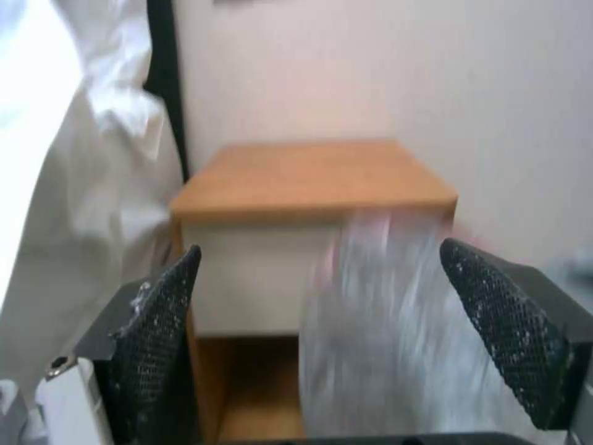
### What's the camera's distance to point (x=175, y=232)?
Estimated at 43.4 centimeters.

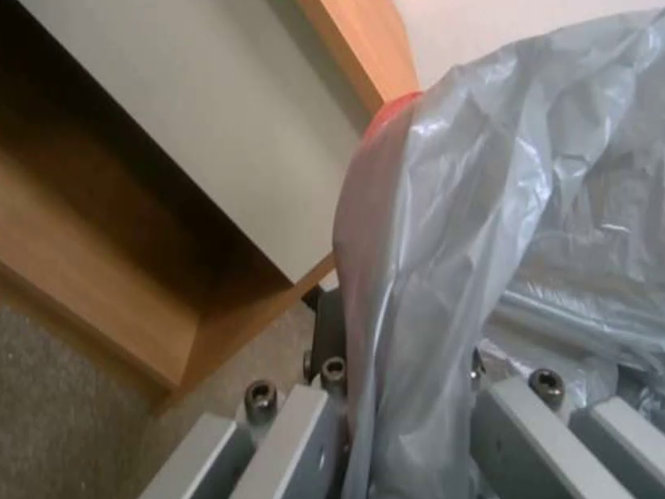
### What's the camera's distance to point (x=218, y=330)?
Estimated at 50.9 centimeters.

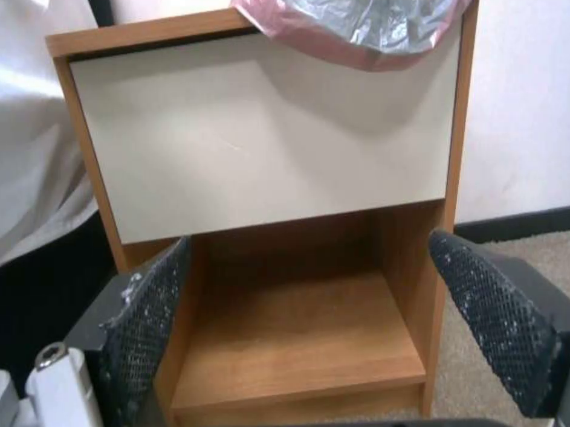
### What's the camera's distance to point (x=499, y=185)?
Estimated at 69.9 centimeters.

